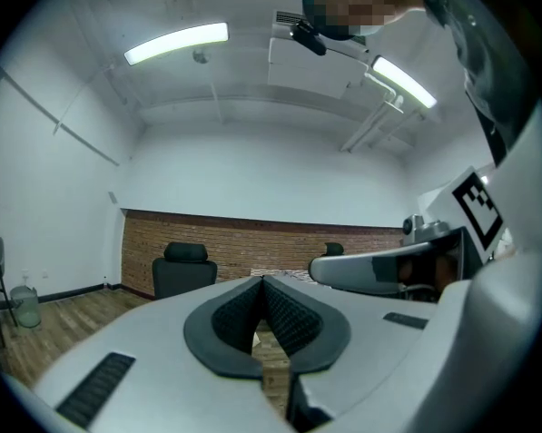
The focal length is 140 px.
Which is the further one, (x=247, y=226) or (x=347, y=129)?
(x=347, y=129)

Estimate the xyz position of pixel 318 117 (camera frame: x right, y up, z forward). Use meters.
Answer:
(0.787, 1.583, 1.862)

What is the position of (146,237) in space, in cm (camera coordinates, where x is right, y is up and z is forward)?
(-187.4, -34.0, 160.3)

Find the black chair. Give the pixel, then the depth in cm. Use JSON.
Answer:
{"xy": [183, 266], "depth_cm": 92.0}

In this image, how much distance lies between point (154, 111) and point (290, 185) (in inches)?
101.66

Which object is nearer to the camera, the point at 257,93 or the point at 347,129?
the point at 257,93

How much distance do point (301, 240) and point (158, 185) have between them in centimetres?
226.5

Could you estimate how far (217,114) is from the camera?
5.877ft

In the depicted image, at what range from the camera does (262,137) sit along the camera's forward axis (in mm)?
1970

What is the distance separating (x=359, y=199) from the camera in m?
2.050

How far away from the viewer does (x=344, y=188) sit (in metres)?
2.036

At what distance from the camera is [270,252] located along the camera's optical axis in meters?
1.843

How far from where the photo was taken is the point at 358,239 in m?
2.069

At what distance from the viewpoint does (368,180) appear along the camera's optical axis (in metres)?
2.149

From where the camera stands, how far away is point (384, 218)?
2.070m

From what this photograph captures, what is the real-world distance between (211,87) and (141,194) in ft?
6.282

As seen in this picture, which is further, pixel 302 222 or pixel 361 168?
pixel 361 168

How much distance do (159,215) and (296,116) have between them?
264.6 centimetres
